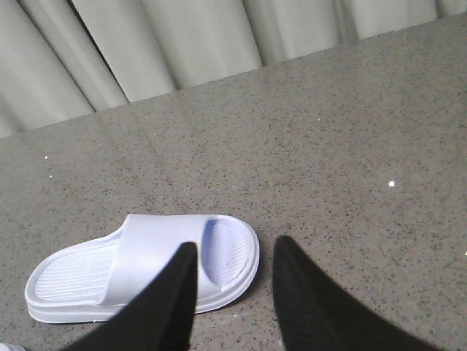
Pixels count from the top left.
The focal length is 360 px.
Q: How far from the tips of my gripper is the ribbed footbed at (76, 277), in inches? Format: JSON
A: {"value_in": 11.9}
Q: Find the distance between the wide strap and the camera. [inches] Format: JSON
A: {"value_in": 12.7}
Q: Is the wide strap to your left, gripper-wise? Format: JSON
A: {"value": true}
